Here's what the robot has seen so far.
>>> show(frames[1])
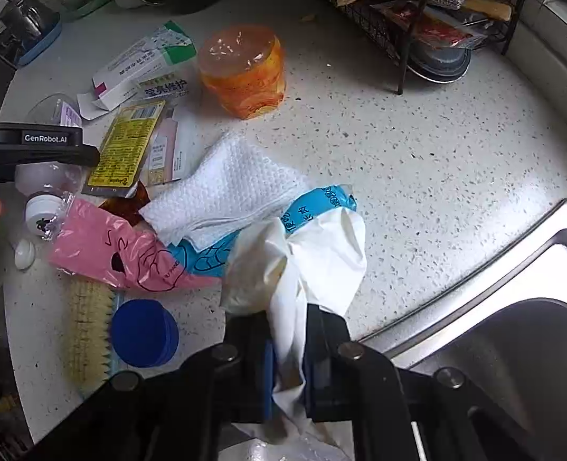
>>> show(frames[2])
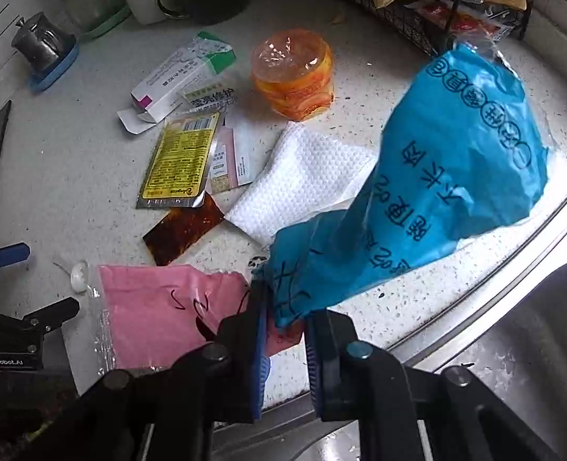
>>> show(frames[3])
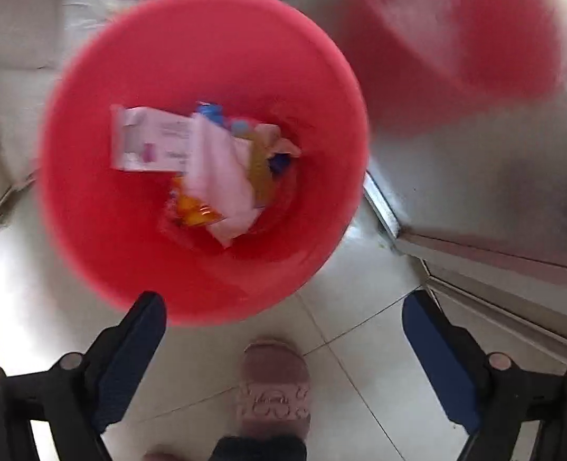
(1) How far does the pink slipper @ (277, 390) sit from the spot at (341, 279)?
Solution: 17.4cm
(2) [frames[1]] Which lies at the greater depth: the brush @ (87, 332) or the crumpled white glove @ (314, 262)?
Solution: the brush
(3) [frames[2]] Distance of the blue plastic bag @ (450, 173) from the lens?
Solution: 5.7cm
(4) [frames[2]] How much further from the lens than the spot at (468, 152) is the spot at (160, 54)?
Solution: 30.4cm
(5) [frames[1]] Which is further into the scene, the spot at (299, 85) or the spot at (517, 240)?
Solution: the spot at (299, 85)
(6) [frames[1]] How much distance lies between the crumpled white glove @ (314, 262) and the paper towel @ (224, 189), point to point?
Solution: 13.7cm
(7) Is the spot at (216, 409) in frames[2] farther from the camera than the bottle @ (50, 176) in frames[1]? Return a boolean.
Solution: false
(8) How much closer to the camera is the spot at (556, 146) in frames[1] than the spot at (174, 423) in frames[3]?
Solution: 20.5cm
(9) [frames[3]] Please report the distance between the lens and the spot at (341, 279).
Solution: 40.5cm
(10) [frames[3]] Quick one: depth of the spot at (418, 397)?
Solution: 40.5cm
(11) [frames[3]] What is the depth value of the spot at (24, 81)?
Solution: 25.3cm
